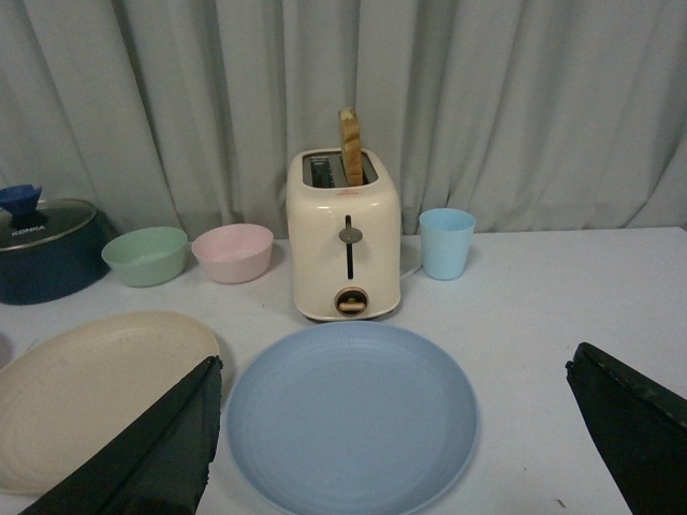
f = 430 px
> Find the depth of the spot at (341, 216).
Looks like 455 mm.
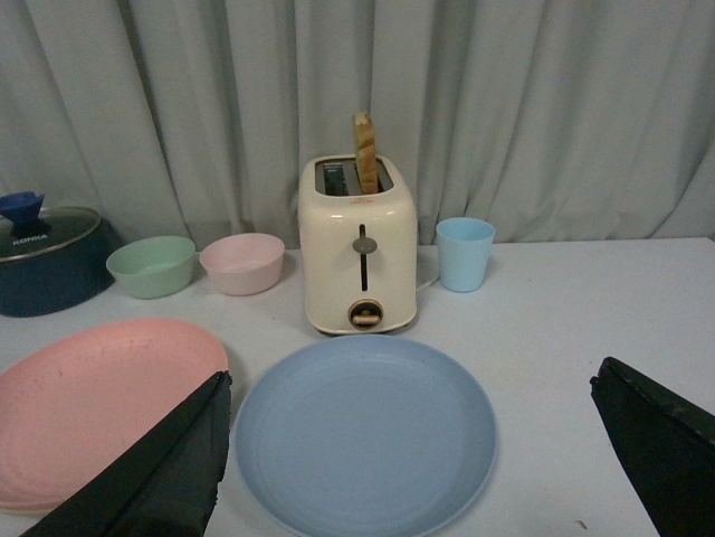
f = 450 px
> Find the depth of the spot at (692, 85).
Looks like 587 mm.
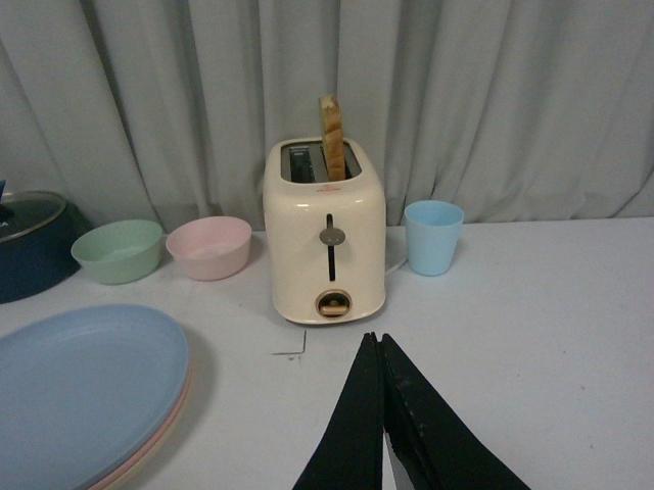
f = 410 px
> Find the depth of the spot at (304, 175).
Looks like 463 mm.
